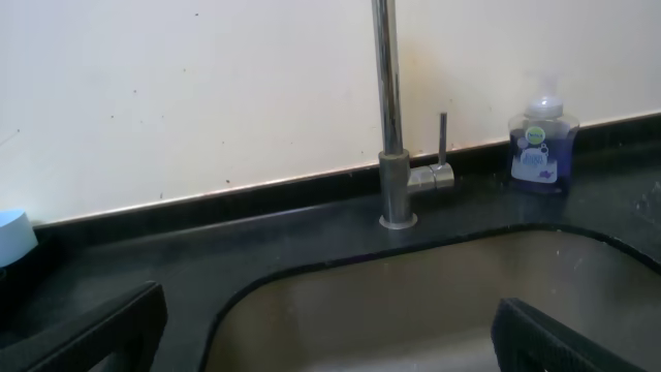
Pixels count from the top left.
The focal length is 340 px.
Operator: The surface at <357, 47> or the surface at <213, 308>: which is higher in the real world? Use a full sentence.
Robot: Of the surface at <357, 47> and the surface at <213, 308>, the surface at <357, 47> is higher.
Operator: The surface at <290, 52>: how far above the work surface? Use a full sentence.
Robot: Relative to the work surface, the height of the surface at <290, 52> is 22.5 cm.
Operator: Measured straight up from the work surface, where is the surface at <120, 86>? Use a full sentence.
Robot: Relative to the work surface, the height of the surface at <120, 86> is 22.1 cm.
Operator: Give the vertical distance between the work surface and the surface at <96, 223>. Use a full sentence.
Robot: The surface at <96, 223> is 3.6 cm above the work surface.
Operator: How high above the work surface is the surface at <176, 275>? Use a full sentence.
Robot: The surface at <176, 275> is 0.0 cm above the work surface.
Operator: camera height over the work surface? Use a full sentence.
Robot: The camera is 24.6 cm above the work surface.
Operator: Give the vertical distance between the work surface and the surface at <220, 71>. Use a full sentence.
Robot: Measured up from the work surface, the surface at <220, 71> is at 21.8 cm.
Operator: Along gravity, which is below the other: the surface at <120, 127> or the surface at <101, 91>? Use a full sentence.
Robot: Of the surface at <120, 127> and the surface at <101, 91>, the surface at <120, 127> is lower.
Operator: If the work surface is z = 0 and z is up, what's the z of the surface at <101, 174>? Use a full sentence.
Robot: The surface at <101, 174> is 10.6 cm above the work surface.
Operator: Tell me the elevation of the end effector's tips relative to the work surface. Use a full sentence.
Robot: The fingertips are 17.4 cm off the work surface.
